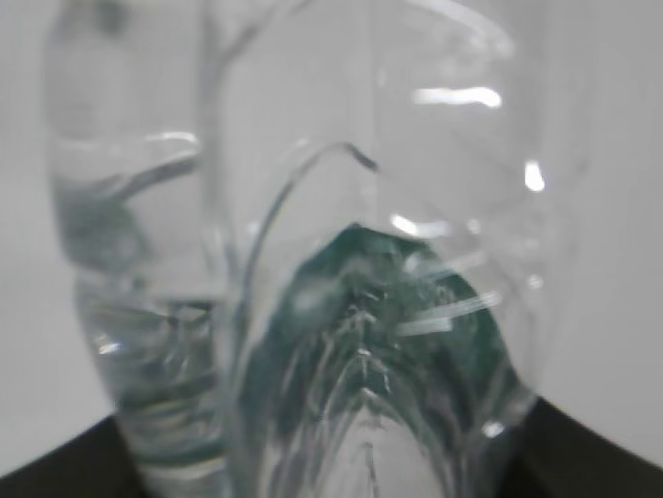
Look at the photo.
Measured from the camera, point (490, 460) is 3.0 in away.
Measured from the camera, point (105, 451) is 2.7 in away.
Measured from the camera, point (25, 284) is 10.0 in away.
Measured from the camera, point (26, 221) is 9.9 in away.
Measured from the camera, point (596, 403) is 11.5 in away.
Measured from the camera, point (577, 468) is 2.5 in away.
